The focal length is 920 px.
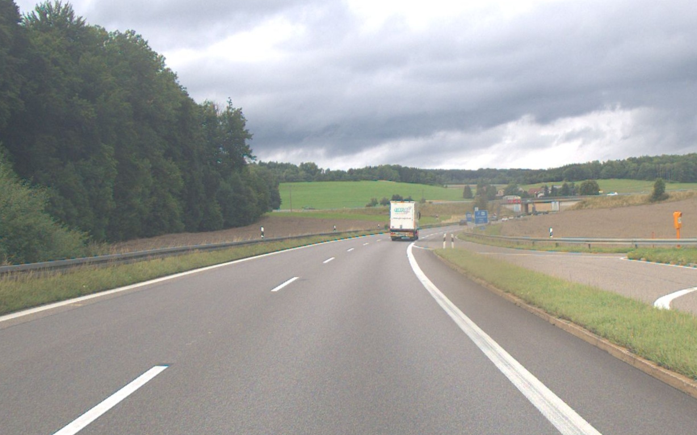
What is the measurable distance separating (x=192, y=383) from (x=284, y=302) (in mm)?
9662

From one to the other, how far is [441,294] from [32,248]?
9.31m

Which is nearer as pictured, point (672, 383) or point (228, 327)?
point (672, 383)

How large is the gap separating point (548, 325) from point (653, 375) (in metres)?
4.90

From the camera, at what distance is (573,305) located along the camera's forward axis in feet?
49.0

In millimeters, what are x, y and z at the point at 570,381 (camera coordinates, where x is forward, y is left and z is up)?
(9354, -2291, -1612)

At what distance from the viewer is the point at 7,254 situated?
18.9 m

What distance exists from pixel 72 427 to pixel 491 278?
1793 cm

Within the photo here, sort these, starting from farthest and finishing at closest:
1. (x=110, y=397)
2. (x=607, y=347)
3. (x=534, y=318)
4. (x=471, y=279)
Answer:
(x=471, y=279) → (x=534, y=318) → (x=607, y=347) → (x=110, y=397)

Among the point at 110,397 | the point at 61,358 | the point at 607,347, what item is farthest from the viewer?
the point at 607,347

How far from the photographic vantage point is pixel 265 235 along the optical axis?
54.5 metres

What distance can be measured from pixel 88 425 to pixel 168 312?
9.34 metres

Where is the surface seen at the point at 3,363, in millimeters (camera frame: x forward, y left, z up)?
(10369, 3850, -1557)

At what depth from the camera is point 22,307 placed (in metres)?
17.1

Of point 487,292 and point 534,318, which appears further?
point 487,292

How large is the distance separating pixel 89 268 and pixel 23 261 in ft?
6.27

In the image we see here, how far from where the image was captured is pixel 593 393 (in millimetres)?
8556

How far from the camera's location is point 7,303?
16.5 metres

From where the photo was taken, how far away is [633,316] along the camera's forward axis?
12.9 metres

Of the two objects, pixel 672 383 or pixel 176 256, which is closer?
pixel 672 383

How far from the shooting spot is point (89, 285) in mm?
21262

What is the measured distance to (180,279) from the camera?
87.0 ft

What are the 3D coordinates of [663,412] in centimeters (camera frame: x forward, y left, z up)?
(768, -267, -158)
